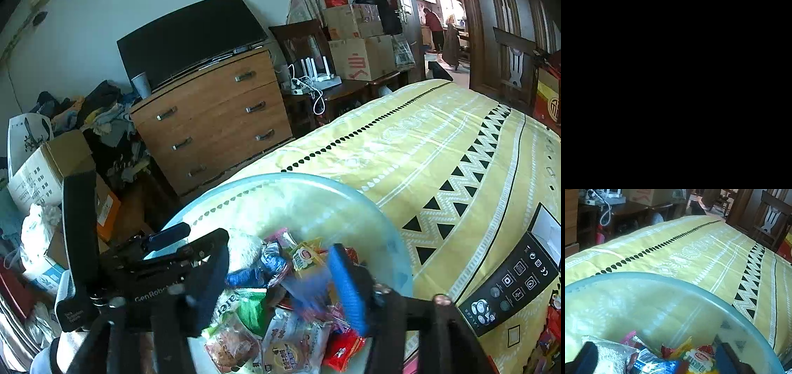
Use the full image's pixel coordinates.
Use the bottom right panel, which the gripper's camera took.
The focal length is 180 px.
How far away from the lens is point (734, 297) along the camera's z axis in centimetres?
53.6

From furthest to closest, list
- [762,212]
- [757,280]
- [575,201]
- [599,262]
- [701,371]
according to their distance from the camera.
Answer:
[762,212], [575,201], [757,280], [599,262], [701,371]

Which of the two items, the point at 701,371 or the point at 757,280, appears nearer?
the point at 701,371

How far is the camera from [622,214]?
1185mm

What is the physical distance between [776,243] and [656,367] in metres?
1.93

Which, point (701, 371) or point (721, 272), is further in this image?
point (721, 272)

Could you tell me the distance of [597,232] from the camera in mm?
1207

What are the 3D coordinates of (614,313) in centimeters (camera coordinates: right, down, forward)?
(-12.4, 6.1, 32.6)

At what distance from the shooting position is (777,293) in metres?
0.70

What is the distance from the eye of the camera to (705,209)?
389.3 centimetres

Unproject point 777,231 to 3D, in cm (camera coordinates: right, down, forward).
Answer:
(112.8, -58.2, 175.4)

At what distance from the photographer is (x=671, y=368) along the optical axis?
196 mm

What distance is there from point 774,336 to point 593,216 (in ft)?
4.05

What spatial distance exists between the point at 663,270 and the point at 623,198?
1.08m

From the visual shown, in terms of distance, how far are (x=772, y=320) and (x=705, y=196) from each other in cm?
409.7

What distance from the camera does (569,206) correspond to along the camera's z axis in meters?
0.81

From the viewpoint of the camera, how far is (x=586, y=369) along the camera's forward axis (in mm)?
79
